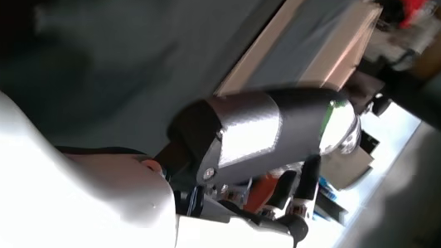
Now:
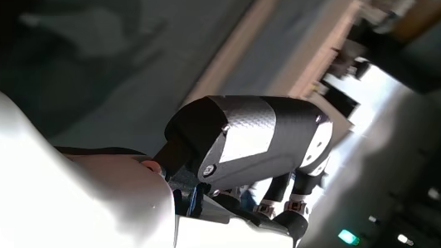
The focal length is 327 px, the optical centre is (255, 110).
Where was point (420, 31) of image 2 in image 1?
[440, 68]
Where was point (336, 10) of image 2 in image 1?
[355, 18]
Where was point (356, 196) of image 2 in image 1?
[378, 239]
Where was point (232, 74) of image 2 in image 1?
[252, 80]
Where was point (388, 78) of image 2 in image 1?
[408, 115]
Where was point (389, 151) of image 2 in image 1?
[412, 191]
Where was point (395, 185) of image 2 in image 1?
[420, 228]
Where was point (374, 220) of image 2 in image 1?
out of view
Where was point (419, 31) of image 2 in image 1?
[439, 69]
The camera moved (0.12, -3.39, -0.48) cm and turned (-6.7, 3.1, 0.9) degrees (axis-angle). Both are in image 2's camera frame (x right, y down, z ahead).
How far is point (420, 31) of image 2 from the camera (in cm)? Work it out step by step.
In image 1: (440, 68)
Lens distortion: small
Without the rotation = (440, 68) rotated by (6.7, -3.1, -0.9) degrees = (420, 27)
Parallax in y = 27 − 31 = -4 px, too small to triangulate
Depth by eye ≈ 450.0 cm
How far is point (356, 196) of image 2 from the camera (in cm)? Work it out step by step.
In image 1: (378, 239)
Lens distortion: small
Without the rotation = (378, 239) rotated by (6.7, -3.1, -0.9) degrees = (356, 193)
Parallax in y = 193 − 196 = -3 px, too small to triangulate
Depth by eye ≈ 493.9 cm
